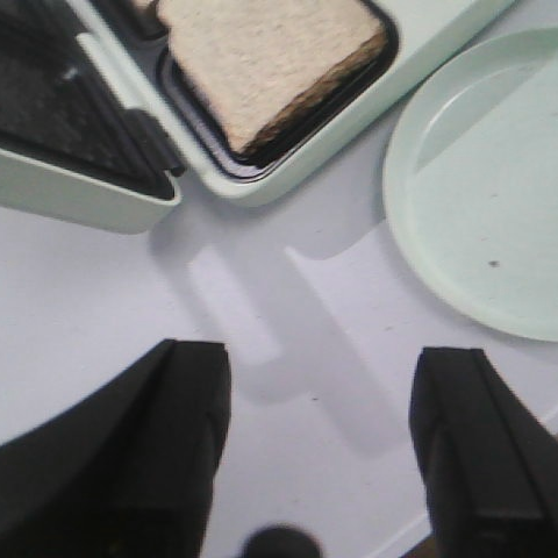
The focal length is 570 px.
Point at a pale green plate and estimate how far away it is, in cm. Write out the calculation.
Pixel: (538, 179)
Endpoints: (539, 29), (539, 338)
Apparent size = 338 - 29 = 309 px
Real size ≈ 18.3 cm
Distance from the camera = focal length · real size / apparent size = 570 · 18.3 / 309 = 33.8 cm
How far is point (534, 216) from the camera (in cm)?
33.2
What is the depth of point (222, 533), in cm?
34.5
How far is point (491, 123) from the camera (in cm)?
35.2
